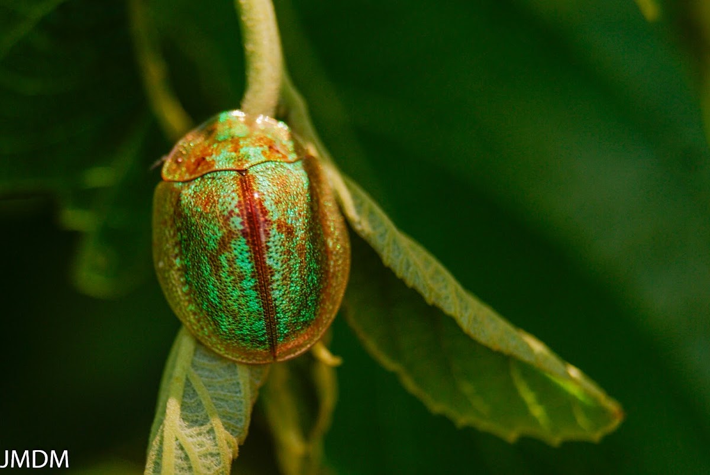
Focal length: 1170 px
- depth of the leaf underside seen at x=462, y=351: 5 centimeters
